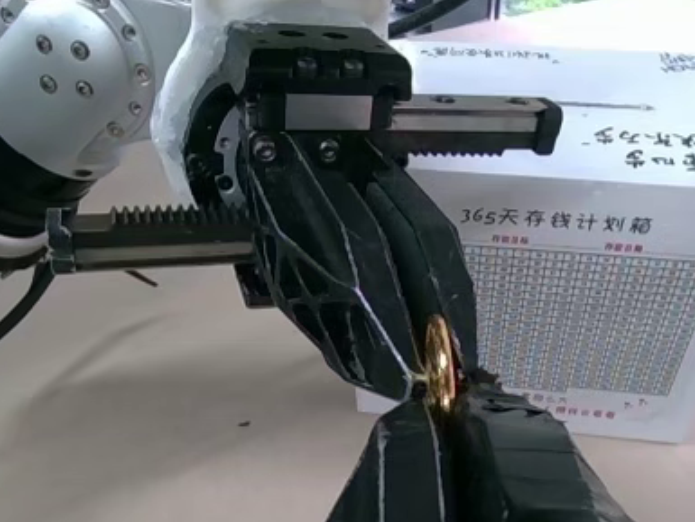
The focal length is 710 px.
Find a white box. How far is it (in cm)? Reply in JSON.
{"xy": [614, 250], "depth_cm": 33.0}
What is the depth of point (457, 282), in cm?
13.0
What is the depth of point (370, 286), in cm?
12.2
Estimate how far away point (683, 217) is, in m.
0.315
